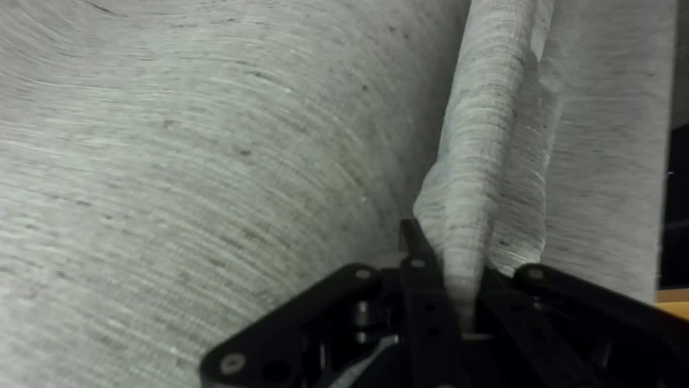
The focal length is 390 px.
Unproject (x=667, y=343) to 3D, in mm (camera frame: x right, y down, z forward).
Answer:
(74, 34, 91)

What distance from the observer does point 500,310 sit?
3.80 inches

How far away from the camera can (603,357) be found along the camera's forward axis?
10.3 centimetres

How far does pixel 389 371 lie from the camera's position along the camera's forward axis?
3.38 inches

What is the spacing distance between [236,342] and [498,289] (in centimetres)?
7.1

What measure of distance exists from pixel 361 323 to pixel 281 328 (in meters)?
0.03

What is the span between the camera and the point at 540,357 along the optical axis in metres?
0.08

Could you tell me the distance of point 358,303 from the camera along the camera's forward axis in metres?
0.11

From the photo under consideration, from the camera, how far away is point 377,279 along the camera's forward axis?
4.73 inches

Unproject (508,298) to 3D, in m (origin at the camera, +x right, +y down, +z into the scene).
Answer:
(0.041, 0.026, 0.101)

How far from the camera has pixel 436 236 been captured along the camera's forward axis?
13.7 centimetres

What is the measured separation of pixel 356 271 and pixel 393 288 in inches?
0.51

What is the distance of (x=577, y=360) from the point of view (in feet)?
0.25

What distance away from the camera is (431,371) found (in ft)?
0.24

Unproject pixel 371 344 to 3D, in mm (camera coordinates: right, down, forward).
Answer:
(7, 46, 123)
